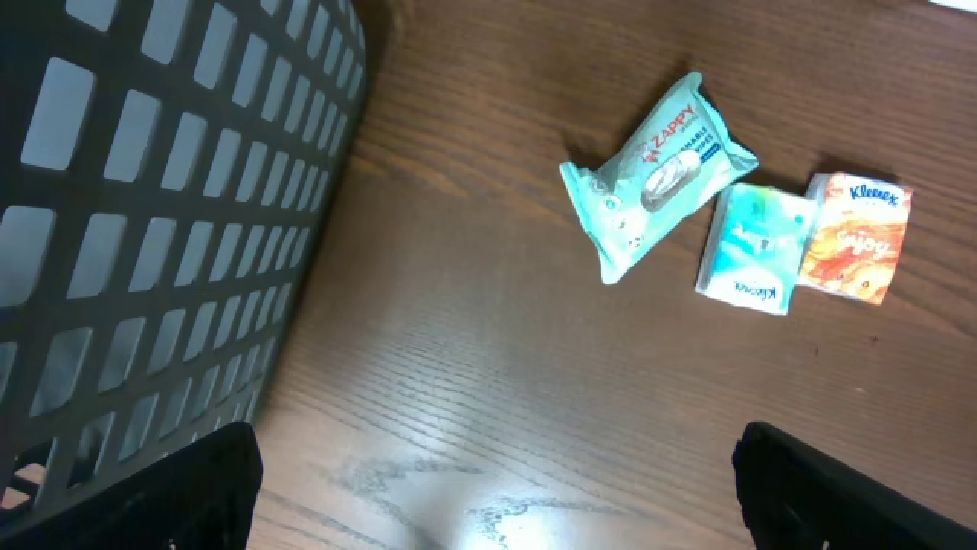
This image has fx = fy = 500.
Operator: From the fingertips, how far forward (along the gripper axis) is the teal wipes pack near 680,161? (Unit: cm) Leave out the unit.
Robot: 23
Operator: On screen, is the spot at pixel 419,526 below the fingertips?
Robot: Yes.
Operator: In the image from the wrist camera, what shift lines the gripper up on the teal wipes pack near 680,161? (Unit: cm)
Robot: 11 to the right, 0 up
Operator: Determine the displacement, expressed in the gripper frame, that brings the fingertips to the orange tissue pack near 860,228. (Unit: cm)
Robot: 22 to the right, 3 down, 21 forward
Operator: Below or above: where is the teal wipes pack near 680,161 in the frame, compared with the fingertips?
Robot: Above.
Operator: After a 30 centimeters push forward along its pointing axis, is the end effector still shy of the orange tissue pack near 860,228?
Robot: No.
